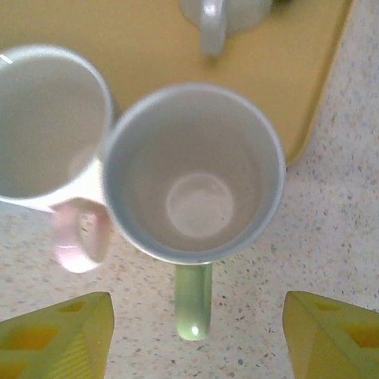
Relative to the jaws, the side-to-side position of the pink-handled mug @ (30, 126) is 10.5cm to the left.
The hand-frame displacement from the fingertips to the tray @ (137, 32) is 5.1cm to the left, 7.9cm up and 23.6cm forward.
The gap between the jaw tips and the green-handled mug @ (196, 178) is about 15.5cm.
To be level with the pink-handled mug @ (30, 126), the gripper must still advance 12.5cm.
